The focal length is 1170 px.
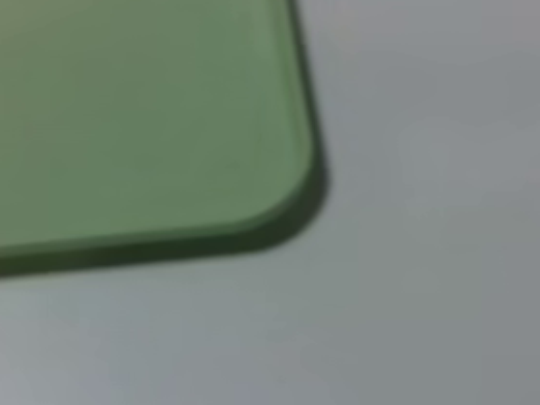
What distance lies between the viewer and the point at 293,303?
40.3 cm

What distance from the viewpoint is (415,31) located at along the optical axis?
0.467 meters

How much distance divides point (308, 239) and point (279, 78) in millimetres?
73

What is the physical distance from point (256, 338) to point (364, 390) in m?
0.040

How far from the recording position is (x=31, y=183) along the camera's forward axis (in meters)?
0.429

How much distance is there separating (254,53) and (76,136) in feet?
0.254

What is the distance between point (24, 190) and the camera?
42.7cm

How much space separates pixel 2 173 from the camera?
43.1 cm

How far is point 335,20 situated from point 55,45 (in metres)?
0.111

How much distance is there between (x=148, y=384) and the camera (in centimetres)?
38.6

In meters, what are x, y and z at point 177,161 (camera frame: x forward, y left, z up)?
(0.434, 0.034, 0.015)

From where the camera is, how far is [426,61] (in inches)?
18.10

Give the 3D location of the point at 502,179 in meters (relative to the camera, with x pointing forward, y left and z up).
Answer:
(0.430, -0.084, 0.008)

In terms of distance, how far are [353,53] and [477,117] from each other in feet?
0.179

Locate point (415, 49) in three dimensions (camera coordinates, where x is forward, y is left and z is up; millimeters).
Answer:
(463, -56, 59)

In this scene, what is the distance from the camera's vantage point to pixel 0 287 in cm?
40.6

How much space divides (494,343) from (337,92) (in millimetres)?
117

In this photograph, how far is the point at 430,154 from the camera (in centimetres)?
43.6
